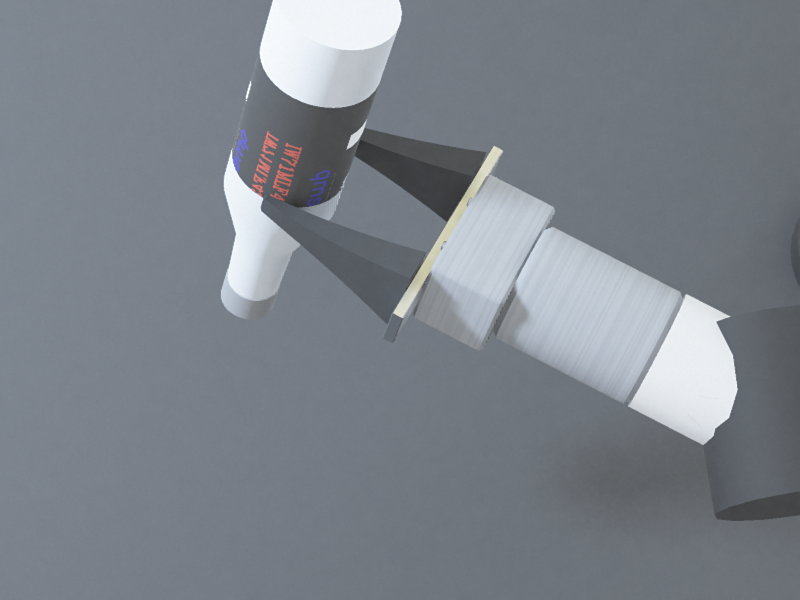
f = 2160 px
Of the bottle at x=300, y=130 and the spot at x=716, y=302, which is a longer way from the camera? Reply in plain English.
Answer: As for the bottle at x=300, y=130 and the spot at x=716, y=302, the farther away is the spot at x=716, y=302.
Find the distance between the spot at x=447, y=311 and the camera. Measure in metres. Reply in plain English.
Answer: The camera is separated from the spot at x=447, y=311 by 1.07 m.
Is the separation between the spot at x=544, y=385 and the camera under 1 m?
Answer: no
